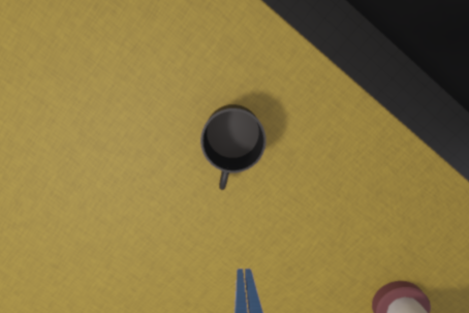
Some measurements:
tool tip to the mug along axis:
32 centimetres.
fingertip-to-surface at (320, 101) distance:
36 centimetres.
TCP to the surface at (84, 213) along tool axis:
33 centimetres.
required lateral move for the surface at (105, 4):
Left.
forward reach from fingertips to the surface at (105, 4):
34 centimetres.
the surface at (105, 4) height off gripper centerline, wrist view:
19 centimetres up.
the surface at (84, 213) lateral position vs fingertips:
24 centimetres left.
